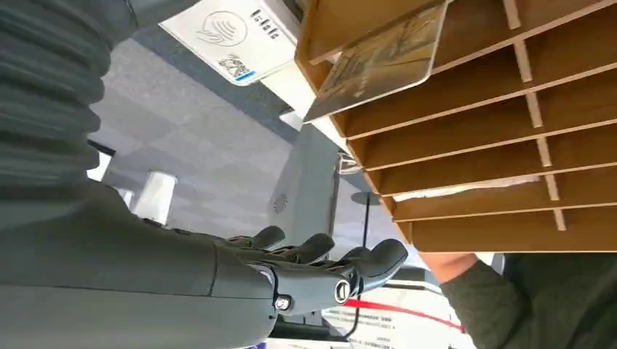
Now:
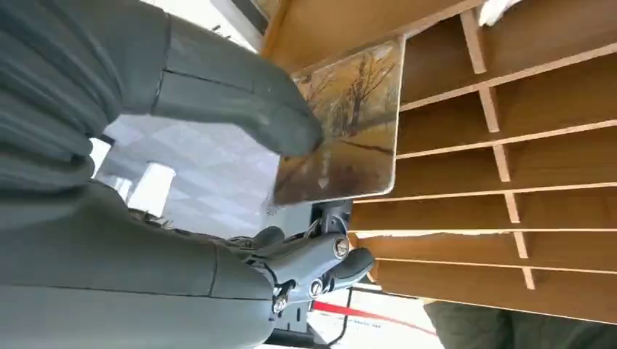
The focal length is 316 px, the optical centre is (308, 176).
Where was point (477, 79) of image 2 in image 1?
[511, 34]
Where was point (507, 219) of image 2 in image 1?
[539, 164]
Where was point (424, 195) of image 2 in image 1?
[461, 149]
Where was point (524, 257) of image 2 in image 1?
[556, 198]
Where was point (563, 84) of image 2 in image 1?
[588, 32]
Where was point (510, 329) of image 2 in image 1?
[527, 300]
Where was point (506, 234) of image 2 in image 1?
[537, 182]
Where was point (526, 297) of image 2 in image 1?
[557, 241]
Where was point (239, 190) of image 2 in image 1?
[242, 192]
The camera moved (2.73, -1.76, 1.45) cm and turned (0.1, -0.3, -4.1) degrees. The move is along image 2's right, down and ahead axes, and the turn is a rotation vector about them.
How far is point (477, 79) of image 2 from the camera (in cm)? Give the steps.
Match in image 1: (511, 34)
Lens distortion: small
Without the rotation = (511, 34) rotated by (-0.1, 0.3, 4.1) degrees = (523, 49)
Parallax in x = 523 - 477 = 46 px
Pixels from centre = 523 - 308 = 215 px
Depth = (focal length * move right - pixels from centre * move ahead) / parallax = (316 * 2.73 - 215 * 1.45) / 46 = (862.68 - 311.75) / 46 = 550.93 / 46 = 12.0 cm
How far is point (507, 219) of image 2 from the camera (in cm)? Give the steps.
Match in image 1: (539, 164)
Lens distortion: small
Without the rotation = (539, 164) rotated by (-0.1, 0.3, 4.1) degrees = (542, 181)
Parallax in y = 181 - 219 = -38 px
Pixels from centre = 181 - 176 = 5 px
Depth = (focal length * move down - pixels from centre * move ahead) / parallax = (316 * (-1.76) - 5 * 1.45) / (-38) = (-556.16 - 7.25) / (-38) = -563.41 / (-38) = 14.8 cm
